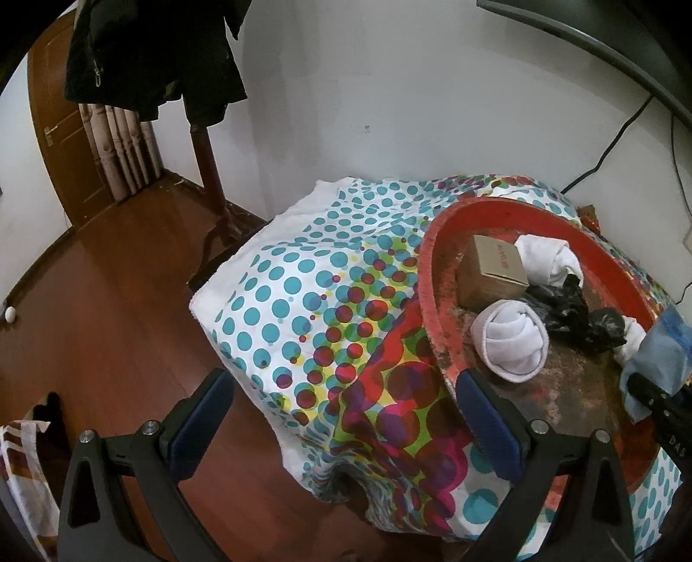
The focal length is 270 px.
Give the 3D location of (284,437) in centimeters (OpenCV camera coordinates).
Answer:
(-14.3, 34.4, 55.6)

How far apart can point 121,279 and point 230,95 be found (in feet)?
3.71

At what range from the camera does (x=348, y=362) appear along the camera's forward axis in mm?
322

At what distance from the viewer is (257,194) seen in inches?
40.68

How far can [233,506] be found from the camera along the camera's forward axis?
0.53 meters

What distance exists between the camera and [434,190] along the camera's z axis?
0.50 metres

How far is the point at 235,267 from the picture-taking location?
16.27 inches

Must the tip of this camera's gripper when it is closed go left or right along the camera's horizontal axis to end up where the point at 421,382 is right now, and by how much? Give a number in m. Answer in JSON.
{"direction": "right", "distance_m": 0.050}

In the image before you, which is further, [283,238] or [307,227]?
[307,227]

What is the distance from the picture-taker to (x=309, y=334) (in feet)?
1.10

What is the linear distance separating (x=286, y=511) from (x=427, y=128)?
99.6 centimetres

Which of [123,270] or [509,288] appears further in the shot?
[123,270]

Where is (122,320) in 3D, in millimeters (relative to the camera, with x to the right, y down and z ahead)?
(-1013, 126, 893)

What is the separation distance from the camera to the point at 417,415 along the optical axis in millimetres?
148

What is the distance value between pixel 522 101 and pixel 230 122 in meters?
1.01

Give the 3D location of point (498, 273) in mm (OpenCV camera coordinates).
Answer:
(110, -14, 168)

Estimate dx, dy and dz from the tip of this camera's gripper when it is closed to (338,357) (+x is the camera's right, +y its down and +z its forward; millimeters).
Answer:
(-8, 45, 196)

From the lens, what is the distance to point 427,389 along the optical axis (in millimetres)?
159

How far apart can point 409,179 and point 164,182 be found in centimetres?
215.4

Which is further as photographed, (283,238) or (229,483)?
(229,483)

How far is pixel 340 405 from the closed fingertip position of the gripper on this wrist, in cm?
6.9

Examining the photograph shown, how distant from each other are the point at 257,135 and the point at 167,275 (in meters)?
0.76

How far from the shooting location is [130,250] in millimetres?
1188

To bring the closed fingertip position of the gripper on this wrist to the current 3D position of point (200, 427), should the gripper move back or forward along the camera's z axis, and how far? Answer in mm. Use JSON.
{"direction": "back", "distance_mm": 58}

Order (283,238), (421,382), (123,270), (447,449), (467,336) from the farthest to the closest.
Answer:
(123,270)
(283,238)
(467,336)
(421,382)
(447,449)

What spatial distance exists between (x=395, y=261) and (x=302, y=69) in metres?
0.59

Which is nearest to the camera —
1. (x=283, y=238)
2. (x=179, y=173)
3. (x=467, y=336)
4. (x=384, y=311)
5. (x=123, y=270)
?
(x=467, y=336)
